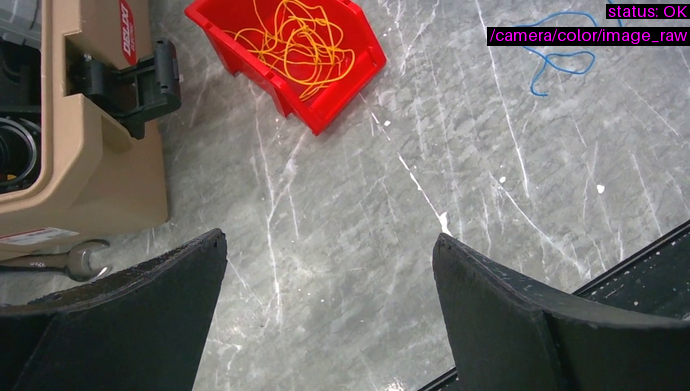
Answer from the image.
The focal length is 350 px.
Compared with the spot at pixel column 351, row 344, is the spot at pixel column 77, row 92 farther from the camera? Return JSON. {"result": false}
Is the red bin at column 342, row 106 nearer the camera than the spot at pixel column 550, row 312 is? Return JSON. {"result": false}
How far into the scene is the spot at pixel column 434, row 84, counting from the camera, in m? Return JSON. {"result_m": 0.418}
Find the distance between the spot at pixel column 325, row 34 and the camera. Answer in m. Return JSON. {"result_m": 0.399}
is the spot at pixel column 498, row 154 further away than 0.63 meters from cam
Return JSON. {"result": false}
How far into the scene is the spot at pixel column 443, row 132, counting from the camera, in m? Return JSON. {"result_m": 0.402}
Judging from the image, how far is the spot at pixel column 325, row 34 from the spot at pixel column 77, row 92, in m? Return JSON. {"result_m": 0.253}
